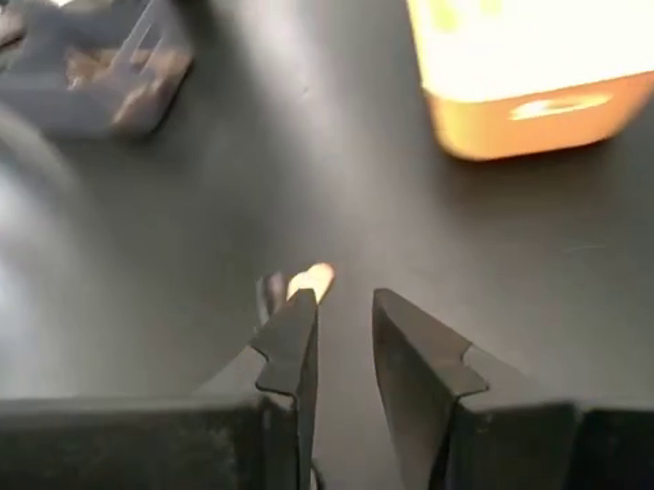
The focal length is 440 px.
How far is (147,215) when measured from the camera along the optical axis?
0.401 m

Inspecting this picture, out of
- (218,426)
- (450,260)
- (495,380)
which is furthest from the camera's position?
(450,260)

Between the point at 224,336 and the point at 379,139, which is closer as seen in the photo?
the point at 224,336

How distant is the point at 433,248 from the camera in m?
0.323

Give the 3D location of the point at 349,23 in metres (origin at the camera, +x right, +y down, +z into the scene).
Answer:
(0.023, -0.231, 0.463)

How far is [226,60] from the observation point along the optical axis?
484 mm

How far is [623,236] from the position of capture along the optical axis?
0.298 metres

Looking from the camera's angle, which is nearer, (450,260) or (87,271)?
(450,260)

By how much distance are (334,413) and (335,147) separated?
218mm

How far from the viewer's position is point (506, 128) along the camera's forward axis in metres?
0.301

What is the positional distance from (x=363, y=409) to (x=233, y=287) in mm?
134

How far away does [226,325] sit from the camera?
1.087 ft

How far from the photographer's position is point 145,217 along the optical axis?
401 millimetres

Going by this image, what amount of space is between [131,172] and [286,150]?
0.540ft

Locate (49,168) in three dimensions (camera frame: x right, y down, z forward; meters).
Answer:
(-0.308, -0.085, 0.471)

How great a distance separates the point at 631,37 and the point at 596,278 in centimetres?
16.4

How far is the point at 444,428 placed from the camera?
66 millimetres

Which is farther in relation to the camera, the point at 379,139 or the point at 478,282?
the point at 379,139

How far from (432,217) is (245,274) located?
149 mm

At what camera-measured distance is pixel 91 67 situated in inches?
20.10

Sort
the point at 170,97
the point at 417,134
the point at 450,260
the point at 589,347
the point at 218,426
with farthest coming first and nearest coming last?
the point at 170,97
the point at 417,134
the point at 450,260
the point at 589,347
the point at 218,426

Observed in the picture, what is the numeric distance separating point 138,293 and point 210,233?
79 mm

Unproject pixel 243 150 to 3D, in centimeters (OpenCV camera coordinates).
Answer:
(-7.9, -8.9, 41.2)
